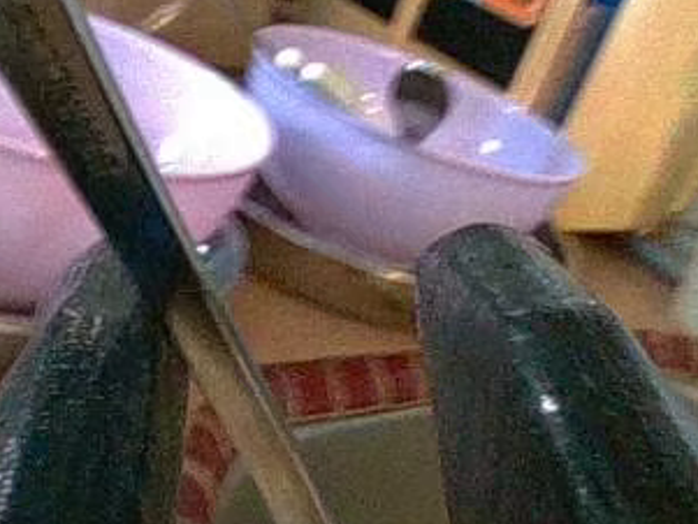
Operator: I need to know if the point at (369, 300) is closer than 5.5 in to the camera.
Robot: No
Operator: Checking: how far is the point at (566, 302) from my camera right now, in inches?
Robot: Estimated at 3 in.
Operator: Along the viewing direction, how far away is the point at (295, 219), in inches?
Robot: Looks like 14 in.
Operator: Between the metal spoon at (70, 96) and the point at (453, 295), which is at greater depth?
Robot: The point at (453, 295) is further away.
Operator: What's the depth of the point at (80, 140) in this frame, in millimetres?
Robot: Estimated at 67 mm.
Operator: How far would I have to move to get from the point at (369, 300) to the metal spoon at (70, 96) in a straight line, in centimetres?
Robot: Approximately 27 cm.
